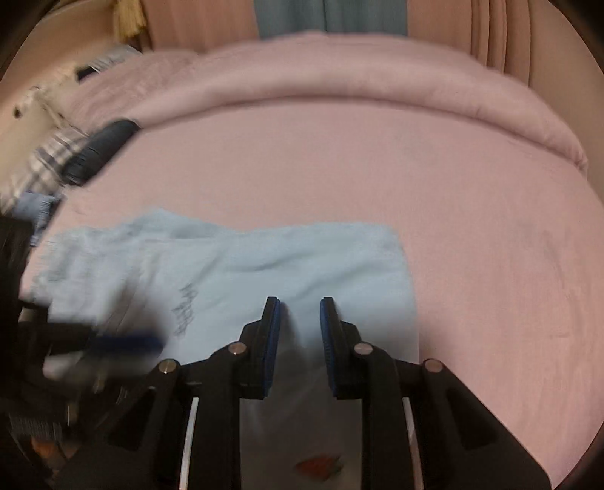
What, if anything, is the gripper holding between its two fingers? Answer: Nothing visible between the fingertips
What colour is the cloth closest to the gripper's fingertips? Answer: The cloth is pale blue.
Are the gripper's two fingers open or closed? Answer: The two fingers are open, with a gap between their tips.
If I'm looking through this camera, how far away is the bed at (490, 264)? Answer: Estimated at 14.3cm.
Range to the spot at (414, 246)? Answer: Estimated at 16.4cm.
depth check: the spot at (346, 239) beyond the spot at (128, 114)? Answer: No.
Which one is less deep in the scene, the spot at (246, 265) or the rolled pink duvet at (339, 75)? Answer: That's the spot at (246, 265).
